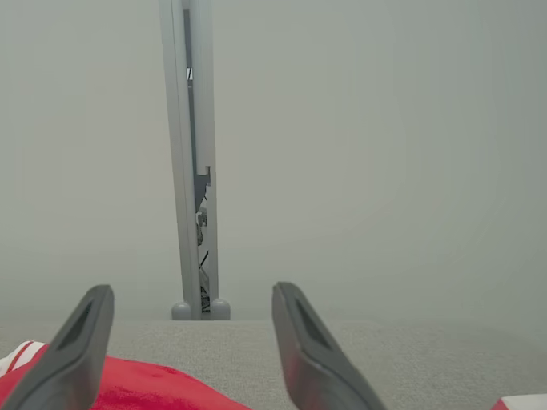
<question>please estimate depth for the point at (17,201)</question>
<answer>25.3 in</answer>
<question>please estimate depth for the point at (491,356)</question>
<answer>16.7 in</answer>
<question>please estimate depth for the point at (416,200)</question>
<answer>29.1 in</answer>
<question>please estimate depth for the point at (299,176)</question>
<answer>28.0 in</answer>
